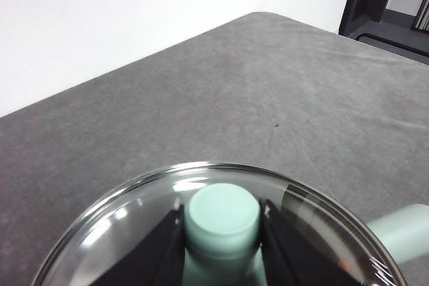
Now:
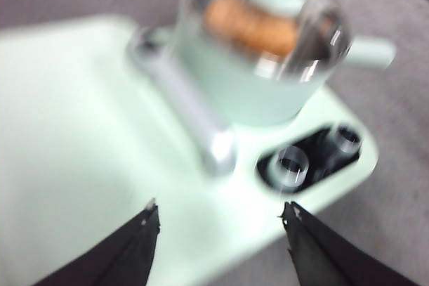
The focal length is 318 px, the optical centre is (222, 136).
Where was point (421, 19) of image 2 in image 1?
[401, 83]
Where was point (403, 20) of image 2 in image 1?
[383, 93]
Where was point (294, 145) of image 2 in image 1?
out of view
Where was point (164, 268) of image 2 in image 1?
out of view
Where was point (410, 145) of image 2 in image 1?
out of view
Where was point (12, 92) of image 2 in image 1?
out of view
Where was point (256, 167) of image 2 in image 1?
out of view
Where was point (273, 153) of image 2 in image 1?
out of view
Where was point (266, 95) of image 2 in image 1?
out of view
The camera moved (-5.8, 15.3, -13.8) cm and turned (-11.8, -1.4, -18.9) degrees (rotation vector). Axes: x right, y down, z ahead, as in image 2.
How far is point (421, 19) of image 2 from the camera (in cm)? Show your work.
In image 1: (401, 83)
Lens distortion: small
With the camera's turn undone = (401, 83) rotated by (11.8, 1.4, 18.9) degrees = (437, 80)
Disparity in y = 80 - 19 = 61 px
Pixels from centre = 80 - 136 = -56 px
Depth = (focal length * move down - pixels from centre * move ahead) / disparity = (318 * 15.3 - (-56) * (-13.8)) / 61 = (4865.4 - 772.8) / 61 = 4092.6 / 61 = 67.1 cm
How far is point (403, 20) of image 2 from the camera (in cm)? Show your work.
In image 1: (383, 93)
Lens distortion: small
With the camera's turn undone = (383, 93) rotated by (11.8, 1.4, 18.9) degrees = (415, 83)
Disparity in y = 83 - 20 = 63 px
Pixels from centre = 83 - 136 = -53 px
Depth = (focal length * move down - pixels from centre * move ahead) / disparity = (318 * 15.3 - (-53) * (-13.8)) / 63 = (4865.4 - 731.4) / 63 = 4134 / 63 = 65.6 cm
